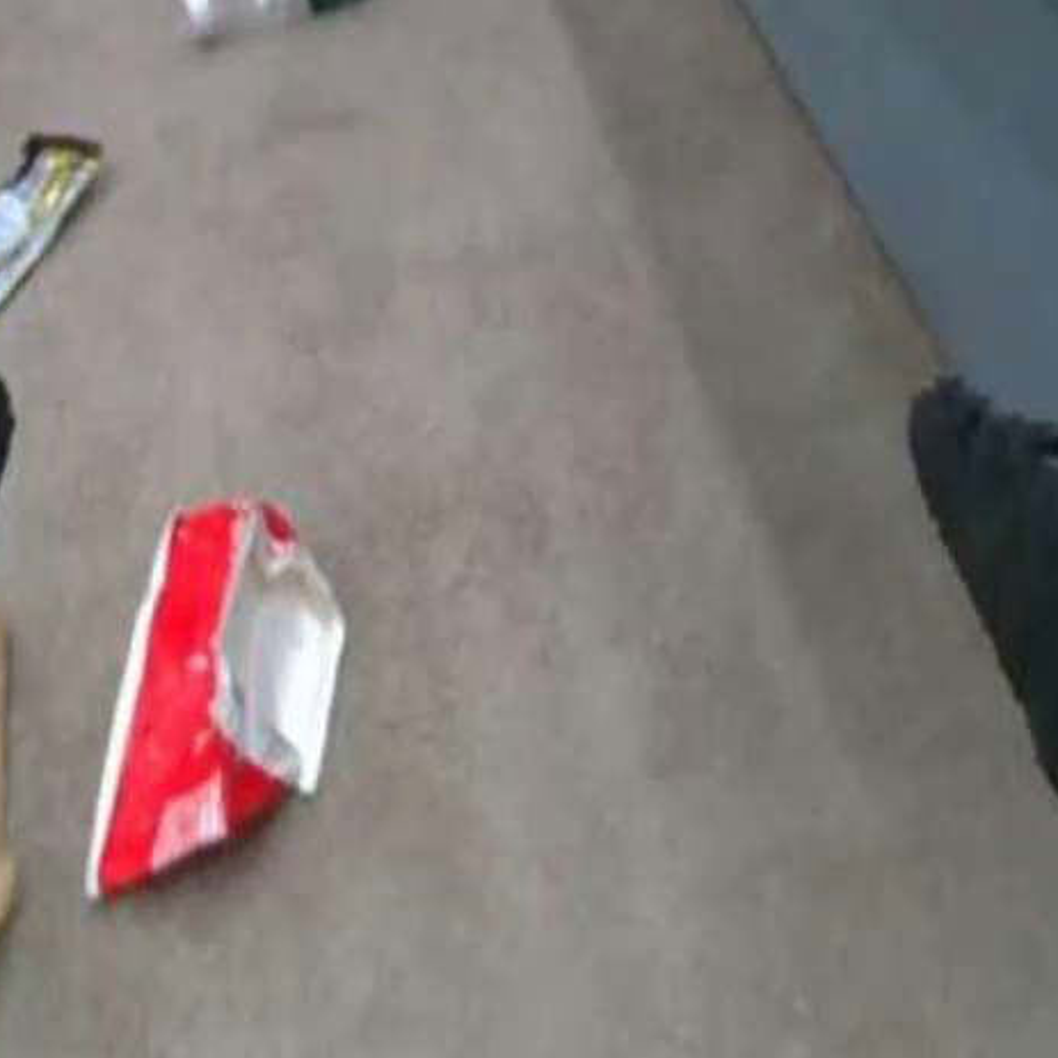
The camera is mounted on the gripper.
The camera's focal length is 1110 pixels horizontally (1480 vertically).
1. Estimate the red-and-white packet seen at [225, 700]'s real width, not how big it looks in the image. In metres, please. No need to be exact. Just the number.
0.09
